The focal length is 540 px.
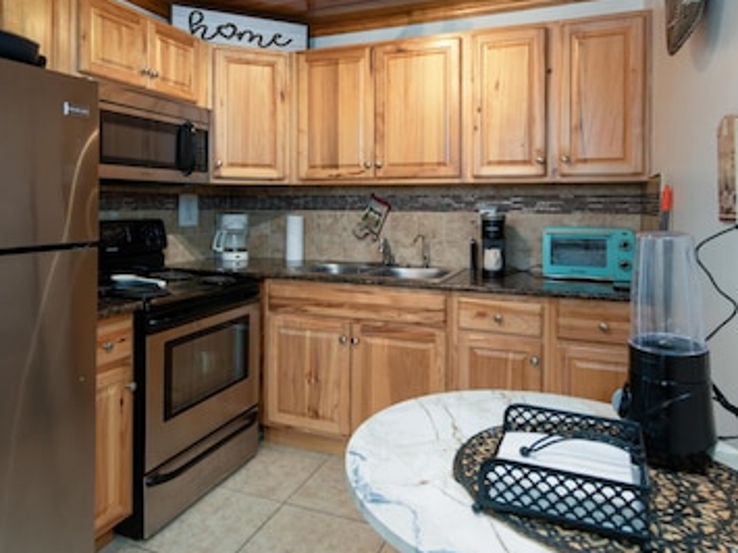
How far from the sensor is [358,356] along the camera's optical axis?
2735mm

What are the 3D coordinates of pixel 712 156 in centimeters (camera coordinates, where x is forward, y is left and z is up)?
(144, -87, 31)

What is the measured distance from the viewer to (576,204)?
293 centimetres

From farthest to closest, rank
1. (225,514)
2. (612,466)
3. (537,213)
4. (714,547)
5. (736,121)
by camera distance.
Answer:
(537,213) → (225,514) → (736,121) → (612,466) → (714,547)

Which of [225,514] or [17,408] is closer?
[17,408]

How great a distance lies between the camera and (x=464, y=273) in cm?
296

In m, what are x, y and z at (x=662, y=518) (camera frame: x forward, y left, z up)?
(0.79, -0.38, -0.32)

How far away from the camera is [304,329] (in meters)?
2.80

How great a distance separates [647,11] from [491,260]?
135 centimetres

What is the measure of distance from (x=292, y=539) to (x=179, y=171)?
1722mm

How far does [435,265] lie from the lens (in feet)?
10.4

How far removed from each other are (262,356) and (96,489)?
3.61ft

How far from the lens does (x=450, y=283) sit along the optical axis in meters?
2.61

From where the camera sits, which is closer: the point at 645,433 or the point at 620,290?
the point at 645,433

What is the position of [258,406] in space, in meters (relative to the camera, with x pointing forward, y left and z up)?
(2.87, 0.59, -0.67)

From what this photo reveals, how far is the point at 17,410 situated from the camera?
141 cm

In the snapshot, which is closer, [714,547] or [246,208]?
[714,547]

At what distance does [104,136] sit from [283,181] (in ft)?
3.66

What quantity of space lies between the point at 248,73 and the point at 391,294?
1481 millimetres

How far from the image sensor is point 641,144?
8.36 feet

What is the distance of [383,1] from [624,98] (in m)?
1.33

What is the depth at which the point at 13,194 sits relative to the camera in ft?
4.37

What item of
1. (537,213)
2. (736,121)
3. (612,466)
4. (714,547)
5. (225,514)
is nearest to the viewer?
(714,547)
